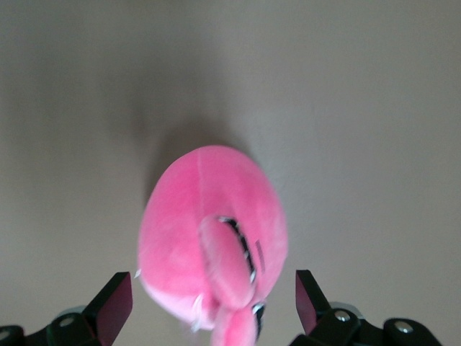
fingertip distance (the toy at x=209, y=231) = 3 cm.
